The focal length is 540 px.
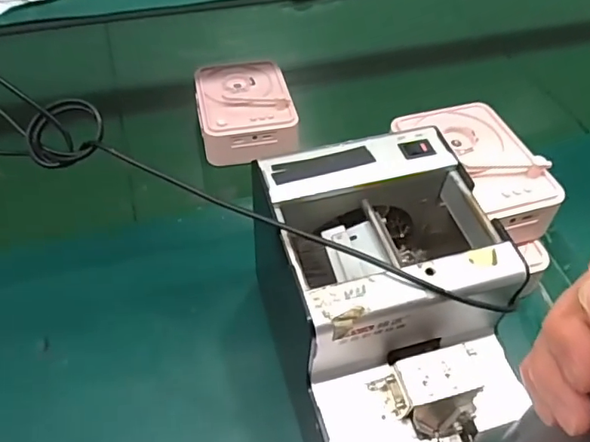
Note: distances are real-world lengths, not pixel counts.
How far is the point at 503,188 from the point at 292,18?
0.515 meters

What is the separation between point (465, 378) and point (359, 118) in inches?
24.99

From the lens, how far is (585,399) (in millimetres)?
198

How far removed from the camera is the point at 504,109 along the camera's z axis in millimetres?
830

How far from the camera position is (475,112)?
1.513ft

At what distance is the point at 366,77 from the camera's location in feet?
2.827

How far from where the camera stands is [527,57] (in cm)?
80.0

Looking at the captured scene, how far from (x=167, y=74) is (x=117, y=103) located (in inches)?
3.04

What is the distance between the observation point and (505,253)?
29.5cm

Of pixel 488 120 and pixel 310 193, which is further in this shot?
pixel 488 120

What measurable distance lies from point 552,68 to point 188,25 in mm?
523

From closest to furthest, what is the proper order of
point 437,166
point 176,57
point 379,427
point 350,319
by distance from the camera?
point 350,319
point 379,427
point 437,166
point 176,57

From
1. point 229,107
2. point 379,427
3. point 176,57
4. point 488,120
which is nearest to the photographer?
point 379,427

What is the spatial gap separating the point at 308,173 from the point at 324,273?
0.063 metres

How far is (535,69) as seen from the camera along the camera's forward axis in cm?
79.6

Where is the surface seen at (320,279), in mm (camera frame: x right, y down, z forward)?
(15, 34, 310)

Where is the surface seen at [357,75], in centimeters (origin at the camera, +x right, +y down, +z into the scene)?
(10.1, -23.4, 86.1)

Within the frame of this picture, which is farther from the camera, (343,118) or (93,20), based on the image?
(343,118)

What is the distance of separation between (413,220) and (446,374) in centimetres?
11.5

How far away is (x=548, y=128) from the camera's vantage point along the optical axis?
80.7cm

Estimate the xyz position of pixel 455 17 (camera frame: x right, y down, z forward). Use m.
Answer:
(0.267, -0.338, 0.894)

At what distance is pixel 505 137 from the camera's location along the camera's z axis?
44.2 cm

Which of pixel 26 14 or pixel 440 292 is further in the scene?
pixel 26 14
